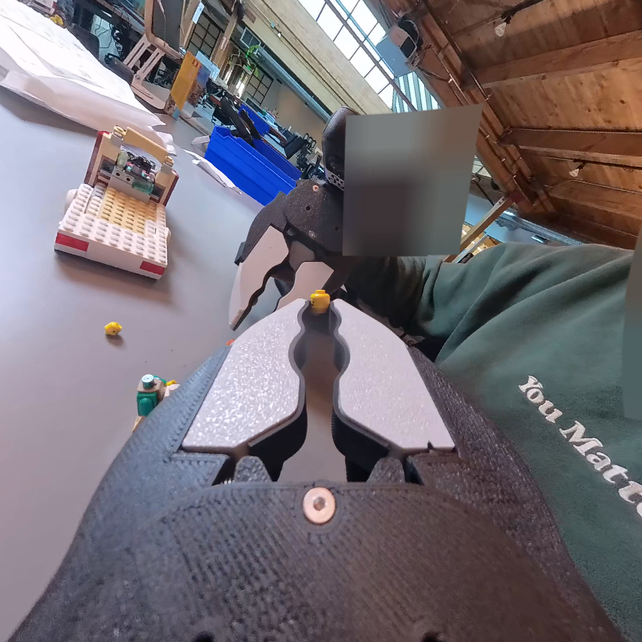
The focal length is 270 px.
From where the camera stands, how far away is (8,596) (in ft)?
0.28

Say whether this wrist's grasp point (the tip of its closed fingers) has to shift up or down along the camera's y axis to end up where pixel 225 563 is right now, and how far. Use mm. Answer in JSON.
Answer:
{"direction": "down", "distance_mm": 48}

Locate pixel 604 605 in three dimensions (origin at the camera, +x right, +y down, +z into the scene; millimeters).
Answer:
(161, 161, 153)

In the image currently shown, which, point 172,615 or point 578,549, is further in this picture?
point 578,549

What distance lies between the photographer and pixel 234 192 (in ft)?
1.91

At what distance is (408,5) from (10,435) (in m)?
5.65

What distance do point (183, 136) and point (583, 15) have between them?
13.704 ft

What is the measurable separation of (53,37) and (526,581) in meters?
0.66

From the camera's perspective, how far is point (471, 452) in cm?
6.3

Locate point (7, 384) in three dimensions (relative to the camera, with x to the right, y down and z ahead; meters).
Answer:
(-0.140, 0.028, 0.121)

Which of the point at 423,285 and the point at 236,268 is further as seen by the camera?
the point at 423,285

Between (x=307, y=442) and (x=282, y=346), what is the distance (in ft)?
0.46

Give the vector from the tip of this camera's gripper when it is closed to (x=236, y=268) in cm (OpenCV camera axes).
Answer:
(-10.6, -5.8, 19.4)

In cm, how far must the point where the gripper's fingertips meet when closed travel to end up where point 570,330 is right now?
26.6

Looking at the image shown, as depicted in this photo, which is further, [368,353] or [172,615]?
[368,353]

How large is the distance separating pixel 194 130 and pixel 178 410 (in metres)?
1.26

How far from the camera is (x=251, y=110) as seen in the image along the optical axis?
99.83 inches

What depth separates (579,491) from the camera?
0.608 ft

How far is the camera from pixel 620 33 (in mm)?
2496

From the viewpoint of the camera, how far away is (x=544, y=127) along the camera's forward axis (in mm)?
4108

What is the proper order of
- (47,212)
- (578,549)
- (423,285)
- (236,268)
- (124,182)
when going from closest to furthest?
(578,549) < (47,212) < (124,182) < (236,268) < (423,285)

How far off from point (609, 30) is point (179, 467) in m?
4.63

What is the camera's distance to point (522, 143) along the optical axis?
437.5 cm

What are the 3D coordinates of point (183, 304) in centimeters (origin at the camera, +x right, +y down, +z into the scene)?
(-11.7, -1.4, 23.0)

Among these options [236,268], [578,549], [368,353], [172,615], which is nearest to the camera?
[172,615]

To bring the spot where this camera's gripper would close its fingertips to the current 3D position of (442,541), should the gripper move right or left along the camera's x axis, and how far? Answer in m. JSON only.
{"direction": "right", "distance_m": 0.021}

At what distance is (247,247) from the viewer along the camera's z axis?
22.4 centimetres
